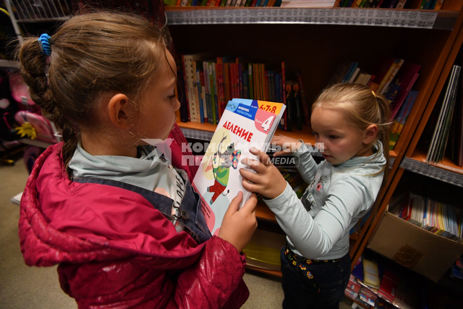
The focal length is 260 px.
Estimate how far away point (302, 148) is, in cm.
63.1
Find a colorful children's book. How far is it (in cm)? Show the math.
Position in the image: (230, 154)
Opposite edges: (207, 226), (259, 101)
Span in the image = √((259 − 207)² + (226 − 101)²) = 135 px
True span ≈ 26.0 cm
Depth = focal length × true span / span in the image = 260 × 26.0 / 135 = 50.1 cm
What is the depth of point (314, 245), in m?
0.45
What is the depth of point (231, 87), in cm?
71.9
